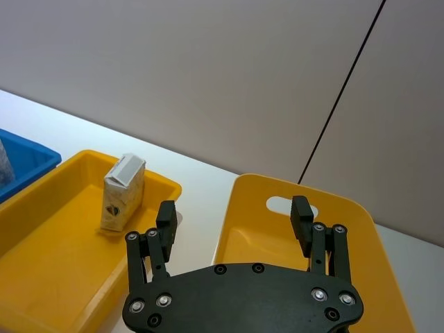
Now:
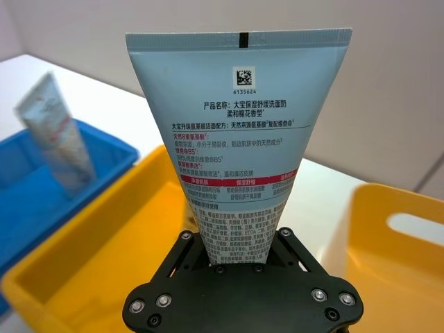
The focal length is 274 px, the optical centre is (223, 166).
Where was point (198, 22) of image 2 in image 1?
[119, 48]
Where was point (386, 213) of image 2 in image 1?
[263, 197]
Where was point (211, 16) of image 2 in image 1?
[131, 45]
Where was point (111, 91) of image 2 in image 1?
[32, 105]
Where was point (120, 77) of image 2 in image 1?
[42, 92]
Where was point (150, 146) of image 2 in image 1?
[72, 155]
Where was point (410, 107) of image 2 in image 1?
[283, 123]
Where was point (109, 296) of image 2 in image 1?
[28, 282]
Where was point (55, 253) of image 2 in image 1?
out of view
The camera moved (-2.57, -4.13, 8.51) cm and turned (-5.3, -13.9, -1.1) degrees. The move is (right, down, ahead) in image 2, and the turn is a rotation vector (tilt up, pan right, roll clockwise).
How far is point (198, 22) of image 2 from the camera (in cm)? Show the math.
Match in image 1: (119, 48)
Lens distortion: small
Without the rotation = (119, 48) rotated by (5.3, 13.9, 1.1) degrees = (190, 23)
Disparity in x = 190 - 198 = -8 px, too small to triangulate
Estimated depth ~ 44.6 cm
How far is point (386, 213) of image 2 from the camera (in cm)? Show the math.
Match in image 1: (263, 197)
Lens distortion: small
Without the rotation = (263, 197) rotated by (5.3, 13.9, 1.1) degrees = (334, 174)
Disparity in x = 334 - 386 = -52 px
Pixels from centre = 334 - 223 = 111 px
Depth = (focal length * move right - pixels from centre * move ahead) / disparity = (274 * (-2.57) - 111 * 8.51) / (-52) = (-704.18 - 944.61) / (-52) = -1648.79 / (-52) = 31.7 cm
